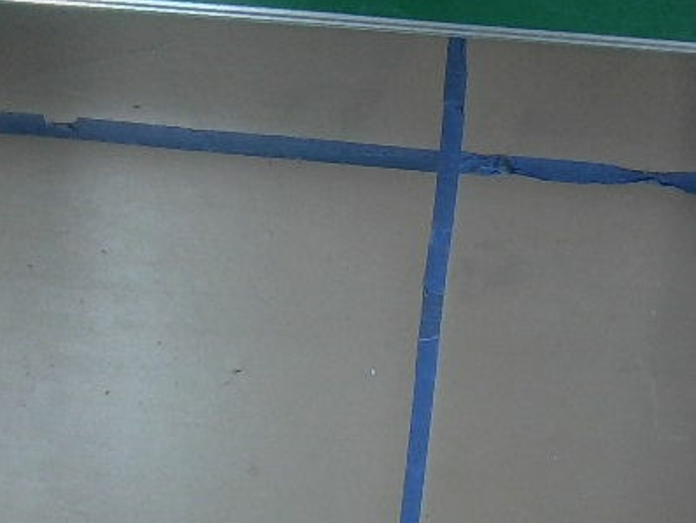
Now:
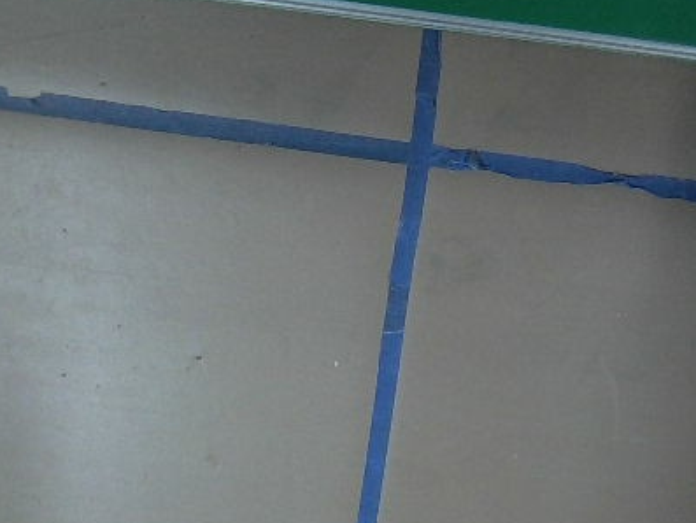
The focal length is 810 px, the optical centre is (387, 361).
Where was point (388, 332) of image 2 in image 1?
[423, 339]
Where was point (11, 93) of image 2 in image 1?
[49, 120]
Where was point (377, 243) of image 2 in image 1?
[410, 251]
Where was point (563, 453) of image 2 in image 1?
[603, 453]
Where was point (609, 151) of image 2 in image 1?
[638, 150]
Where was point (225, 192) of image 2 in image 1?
[258, 207]
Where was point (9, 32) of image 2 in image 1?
[44, 61]
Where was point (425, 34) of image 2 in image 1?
[450, 42]
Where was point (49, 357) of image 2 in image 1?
[93, 375]
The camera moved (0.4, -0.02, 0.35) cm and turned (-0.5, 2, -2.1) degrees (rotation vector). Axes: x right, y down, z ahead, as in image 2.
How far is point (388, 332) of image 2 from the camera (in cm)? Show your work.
In image 1: (423, 339)
Lens distortion: small
Without the rotation = (423, 339) rotated by (0.5, -2, 2.1) degrees = (396, 333)
Shift in x = 396 − 388 = 8 px, too small to triangulate
Depth by eye ≈ 39.6 cm
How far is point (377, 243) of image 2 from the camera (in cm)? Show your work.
In image 1: (410, 251)
Lens distortion: small
Without the rotation = (410, 251) rotated by (0.5, -2, 2.1) degrees = (386, 244)
Shift in x = 386 − 377 = 9 px, too small to triangulate
Depth by eye ≈ 38.6 cm
